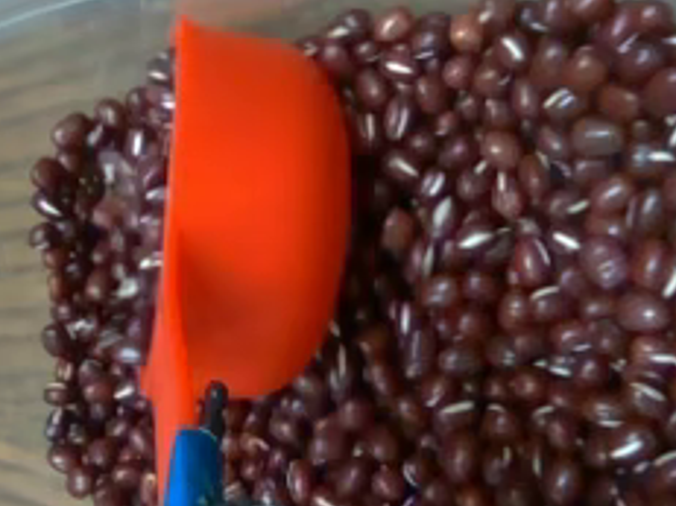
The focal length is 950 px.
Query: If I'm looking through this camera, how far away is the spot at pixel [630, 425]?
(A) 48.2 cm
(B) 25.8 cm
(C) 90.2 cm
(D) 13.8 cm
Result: D
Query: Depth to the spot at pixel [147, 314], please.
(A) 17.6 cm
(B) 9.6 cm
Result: A
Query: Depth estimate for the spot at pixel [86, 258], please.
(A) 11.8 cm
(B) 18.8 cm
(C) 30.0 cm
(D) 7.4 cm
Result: B
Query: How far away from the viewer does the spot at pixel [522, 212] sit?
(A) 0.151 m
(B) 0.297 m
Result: A
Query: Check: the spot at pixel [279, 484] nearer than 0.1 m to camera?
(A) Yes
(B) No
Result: B
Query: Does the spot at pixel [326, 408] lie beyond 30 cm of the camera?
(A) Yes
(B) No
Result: B
